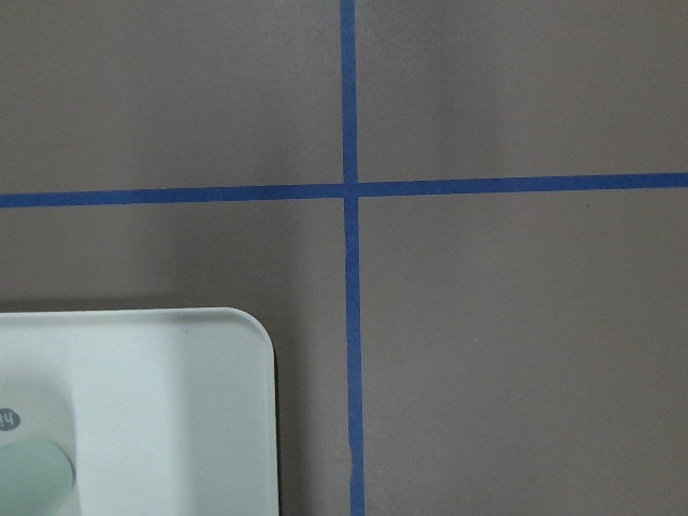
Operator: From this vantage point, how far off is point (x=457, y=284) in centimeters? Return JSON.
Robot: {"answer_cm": 35}
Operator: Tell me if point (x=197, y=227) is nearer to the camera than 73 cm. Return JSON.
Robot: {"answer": true}
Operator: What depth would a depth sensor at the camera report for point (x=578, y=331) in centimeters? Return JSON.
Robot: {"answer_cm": 35}
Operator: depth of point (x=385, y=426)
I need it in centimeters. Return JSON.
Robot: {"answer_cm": 35}
